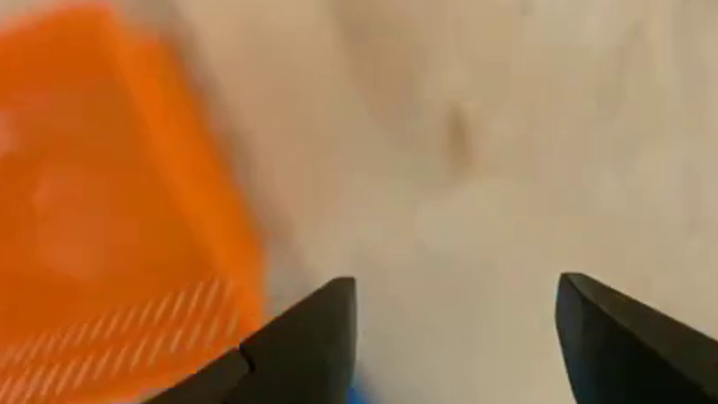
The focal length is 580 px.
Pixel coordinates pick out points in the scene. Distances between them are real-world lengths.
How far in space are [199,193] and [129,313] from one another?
83 mm

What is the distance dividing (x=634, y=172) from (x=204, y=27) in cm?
15.9

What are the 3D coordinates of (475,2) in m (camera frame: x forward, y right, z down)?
(0.188, 0.039, -0.065)

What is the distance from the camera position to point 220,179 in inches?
8.31

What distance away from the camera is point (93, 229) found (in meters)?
0.23

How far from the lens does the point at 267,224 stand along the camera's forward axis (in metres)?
0.22

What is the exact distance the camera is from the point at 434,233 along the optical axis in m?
0.22

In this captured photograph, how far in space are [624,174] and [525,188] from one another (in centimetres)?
3.6

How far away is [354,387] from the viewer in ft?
0.81

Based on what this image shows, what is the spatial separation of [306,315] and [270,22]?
0.447 ft

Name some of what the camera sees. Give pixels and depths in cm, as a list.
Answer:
- orange tray (22, 213): 22.9 cm

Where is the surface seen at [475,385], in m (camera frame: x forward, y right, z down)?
(0.242, 0.049, 0.077)

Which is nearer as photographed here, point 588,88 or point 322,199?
point 588,88

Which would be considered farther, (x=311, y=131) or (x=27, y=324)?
(x=27, y=324)

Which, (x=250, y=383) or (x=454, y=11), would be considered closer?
(x=250, y=383)

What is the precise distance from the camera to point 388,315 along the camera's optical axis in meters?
0.23

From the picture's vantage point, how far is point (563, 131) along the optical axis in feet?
0.66

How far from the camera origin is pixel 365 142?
208 millimetres
